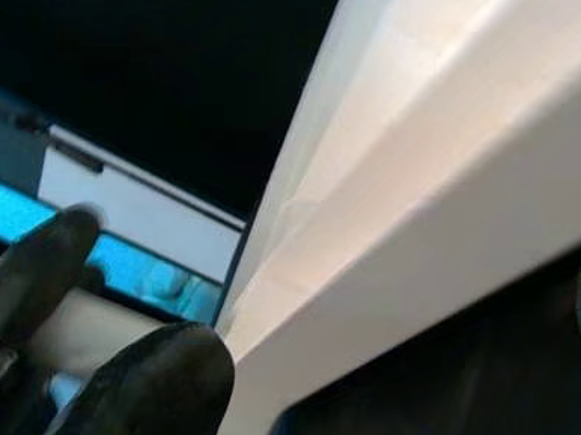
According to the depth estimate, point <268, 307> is 224 mm from the camera.
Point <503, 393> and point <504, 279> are 32 mm apart.
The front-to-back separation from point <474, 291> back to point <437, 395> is 27 mm.
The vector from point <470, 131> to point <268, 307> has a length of 121 mm.
